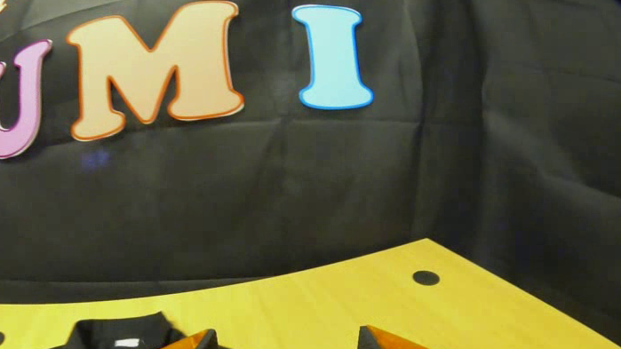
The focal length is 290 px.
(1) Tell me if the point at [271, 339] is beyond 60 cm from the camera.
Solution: no
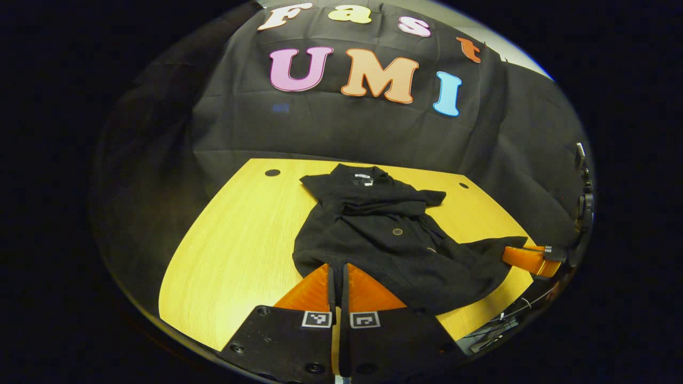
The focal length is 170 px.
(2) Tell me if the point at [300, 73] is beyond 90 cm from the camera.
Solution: no
